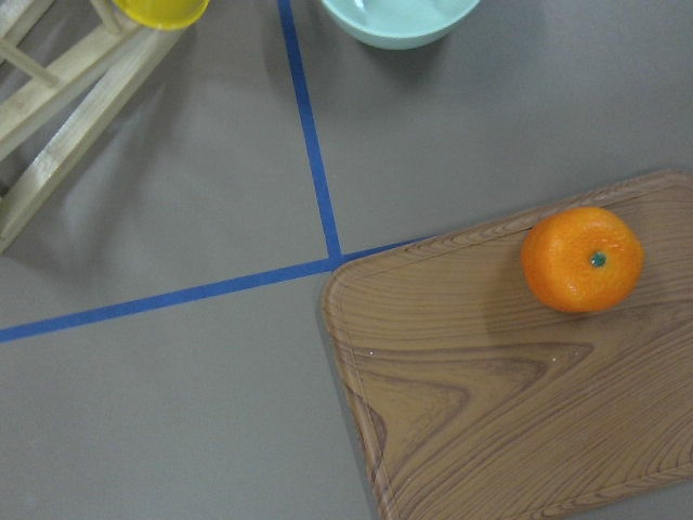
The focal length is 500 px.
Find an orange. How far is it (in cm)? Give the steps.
Location: (580, 257)
Endpoints: (566, 210), (599, 309)
Size in the image = sqrt((599 - 566)^2 + (309 - 210)^2) = 104 px
Physical size: about 6.7 cm
Depth = focal length * physical size / size in the image = 500 * 6.7 / 104 = 32.2 cm
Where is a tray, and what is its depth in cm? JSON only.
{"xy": [501, 406], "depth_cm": 35.7}
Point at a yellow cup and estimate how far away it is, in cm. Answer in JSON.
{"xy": [159, 16], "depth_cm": 34.7}
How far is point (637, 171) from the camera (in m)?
0.38
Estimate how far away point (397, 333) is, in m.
0.36
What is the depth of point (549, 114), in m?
0.38
